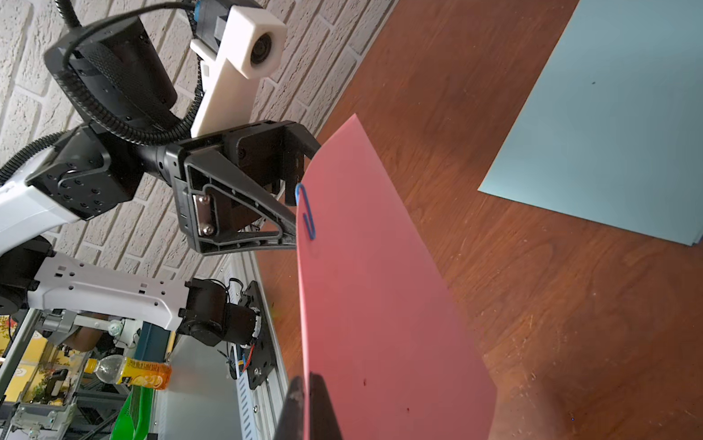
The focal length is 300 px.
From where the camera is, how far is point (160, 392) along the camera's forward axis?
0.784 m

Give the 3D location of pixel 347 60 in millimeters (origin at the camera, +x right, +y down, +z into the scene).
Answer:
(-15, -341, 700)

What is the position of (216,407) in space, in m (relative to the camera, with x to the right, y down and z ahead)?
(-0.259, 0.334, 0.538)

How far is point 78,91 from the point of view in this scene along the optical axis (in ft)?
0.567

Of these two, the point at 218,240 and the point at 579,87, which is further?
the point at 579,87

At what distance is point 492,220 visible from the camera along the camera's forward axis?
310 millimetres

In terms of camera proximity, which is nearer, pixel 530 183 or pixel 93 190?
pixel 93 190

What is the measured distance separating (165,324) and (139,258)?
0.362m

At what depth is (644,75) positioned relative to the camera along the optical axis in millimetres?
270

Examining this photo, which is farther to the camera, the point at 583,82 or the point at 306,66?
the point at 306,66

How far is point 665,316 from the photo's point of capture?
21.3 centimetres

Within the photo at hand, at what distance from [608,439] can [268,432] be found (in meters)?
0.236

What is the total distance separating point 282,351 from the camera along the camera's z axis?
0.464 meters

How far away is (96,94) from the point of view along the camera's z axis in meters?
0.178

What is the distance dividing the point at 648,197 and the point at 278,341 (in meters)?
0.450

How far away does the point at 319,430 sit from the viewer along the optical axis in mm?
70

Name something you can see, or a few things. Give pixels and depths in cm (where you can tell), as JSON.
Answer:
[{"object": "blue paperclip", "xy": [309, 218], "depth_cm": 10.9}, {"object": "pink document", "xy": [381, 308]}]

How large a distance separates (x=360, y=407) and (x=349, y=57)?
722 mm
